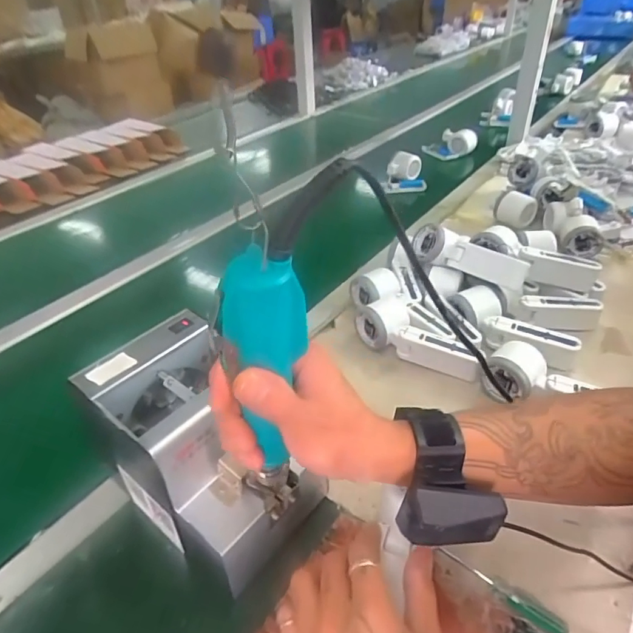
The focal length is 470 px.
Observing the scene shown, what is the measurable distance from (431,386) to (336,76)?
1615 millimetres

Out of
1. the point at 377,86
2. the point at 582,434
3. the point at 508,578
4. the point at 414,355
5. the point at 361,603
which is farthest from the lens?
the point at 377,86

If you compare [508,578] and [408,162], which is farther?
[408,162]

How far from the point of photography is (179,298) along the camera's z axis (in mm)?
767

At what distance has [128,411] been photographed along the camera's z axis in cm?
39.2

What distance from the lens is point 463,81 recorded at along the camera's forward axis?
245.1cm

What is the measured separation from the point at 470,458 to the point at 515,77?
192.2 cm

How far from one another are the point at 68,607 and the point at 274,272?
343mm

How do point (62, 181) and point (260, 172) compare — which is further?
point (260, 172)

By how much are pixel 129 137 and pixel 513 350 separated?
111.5cm

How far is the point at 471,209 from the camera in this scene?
88.7 cm

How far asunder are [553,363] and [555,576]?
0.26 meters

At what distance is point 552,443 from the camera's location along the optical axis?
32.9 centimetres

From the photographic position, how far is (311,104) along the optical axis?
4.798ft

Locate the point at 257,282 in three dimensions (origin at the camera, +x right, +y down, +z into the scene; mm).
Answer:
(-29, -17, 228)

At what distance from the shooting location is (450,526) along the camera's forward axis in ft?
0.94

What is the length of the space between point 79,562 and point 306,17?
133.2 cm

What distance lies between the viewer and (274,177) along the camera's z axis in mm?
1445

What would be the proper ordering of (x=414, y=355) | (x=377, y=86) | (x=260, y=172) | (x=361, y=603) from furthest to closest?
(x=377, y=86)
(x=260, y=172)
(x=414, y=355)
(x=361, y=603)

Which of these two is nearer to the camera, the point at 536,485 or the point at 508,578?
the point at 536,485

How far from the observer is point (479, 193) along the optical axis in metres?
0.95

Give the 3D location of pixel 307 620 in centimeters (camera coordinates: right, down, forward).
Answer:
(-0.6, 18.9, 29.3)

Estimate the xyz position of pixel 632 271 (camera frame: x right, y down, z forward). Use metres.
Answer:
(0.490, -0.070, 0.727)
